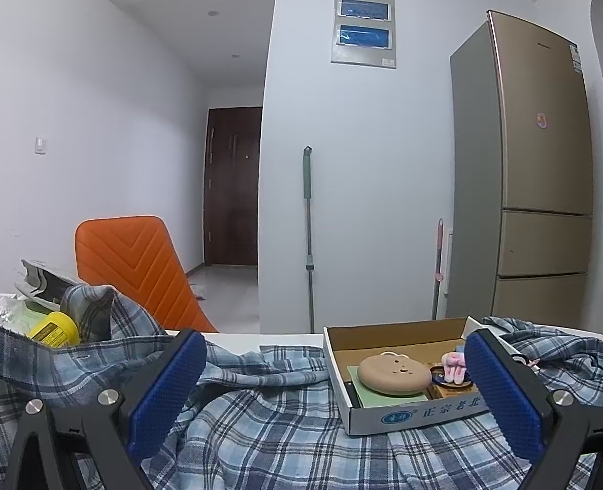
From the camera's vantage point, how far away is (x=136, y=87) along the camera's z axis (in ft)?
7.039

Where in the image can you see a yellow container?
[55, 329]

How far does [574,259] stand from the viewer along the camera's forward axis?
0.920 m

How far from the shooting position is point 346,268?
1.483 m

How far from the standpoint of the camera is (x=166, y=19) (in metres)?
1.929

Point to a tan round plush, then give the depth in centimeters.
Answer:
(393, 375), 29.5 centimeters

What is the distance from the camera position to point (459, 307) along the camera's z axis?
4.300 feet

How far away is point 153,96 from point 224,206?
6.170ft

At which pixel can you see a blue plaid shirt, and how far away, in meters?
(286, 466), 0.223 meters

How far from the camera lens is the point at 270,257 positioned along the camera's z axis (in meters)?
1.488

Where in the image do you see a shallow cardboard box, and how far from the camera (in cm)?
(387,418), 26.0 cm

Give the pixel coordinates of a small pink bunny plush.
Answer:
(453,367)

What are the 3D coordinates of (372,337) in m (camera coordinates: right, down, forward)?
(0.102, 0.137, 0.438)

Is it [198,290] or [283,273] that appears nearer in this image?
[283,273]

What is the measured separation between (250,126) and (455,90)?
3.122 meters

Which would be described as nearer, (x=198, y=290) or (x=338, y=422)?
(x=338, y=422)

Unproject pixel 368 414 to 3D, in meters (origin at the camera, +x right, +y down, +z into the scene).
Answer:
(0.060, 0.160, 0.258)

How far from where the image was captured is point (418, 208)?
4.692ft

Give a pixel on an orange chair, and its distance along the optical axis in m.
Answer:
[133, 273], 0.812 m

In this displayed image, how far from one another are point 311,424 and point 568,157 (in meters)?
1.306

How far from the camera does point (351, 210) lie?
144.7cm

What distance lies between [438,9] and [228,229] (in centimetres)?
352.3

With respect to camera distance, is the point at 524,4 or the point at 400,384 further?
the point at 524,4
